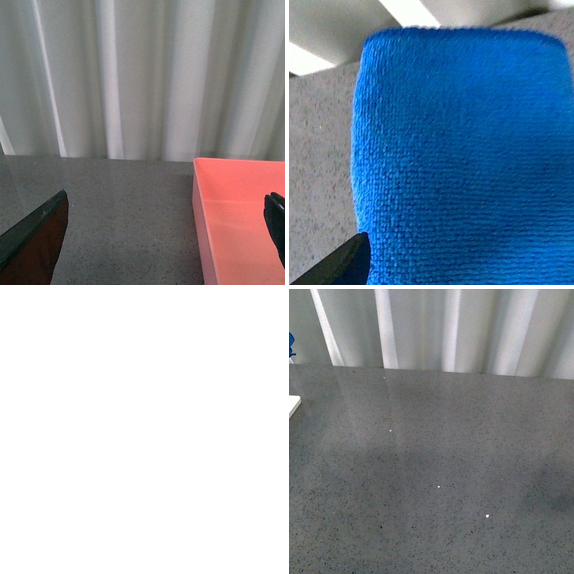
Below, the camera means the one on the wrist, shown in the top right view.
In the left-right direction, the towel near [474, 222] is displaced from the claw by 0.8cm left.
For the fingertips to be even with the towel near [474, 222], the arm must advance 3.1cm.
